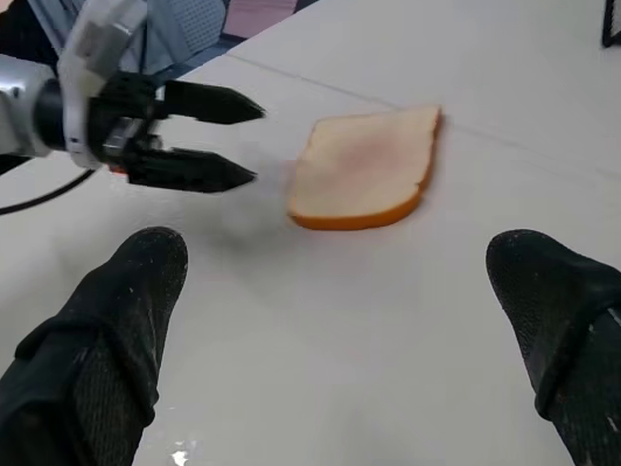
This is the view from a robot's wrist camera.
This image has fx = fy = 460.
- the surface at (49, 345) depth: 6.2 centimeters
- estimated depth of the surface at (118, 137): 27.5 centimeters
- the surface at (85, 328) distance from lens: 6.4 centimeters
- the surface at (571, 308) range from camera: 7.4 centimeters
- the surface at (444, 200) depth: 31.3 centimeters
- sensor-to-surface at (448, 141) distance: 35.6 centimeters
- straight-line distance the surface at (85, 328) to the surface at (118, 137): 23.8 centimeters
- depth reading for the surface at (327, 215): 32.8 centimeters
